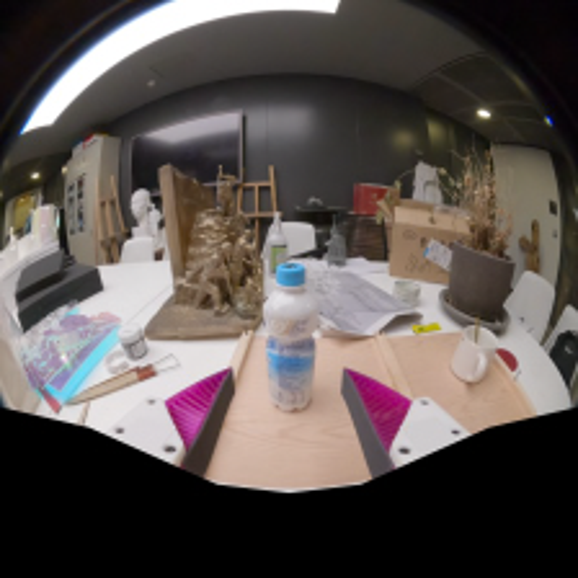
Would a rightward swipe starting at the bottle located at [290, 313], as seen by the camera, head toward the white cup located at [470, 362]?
yes
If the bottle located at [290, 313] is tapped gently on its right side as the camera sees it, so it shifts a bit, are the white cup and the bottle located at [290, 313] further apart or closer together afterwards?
further apart
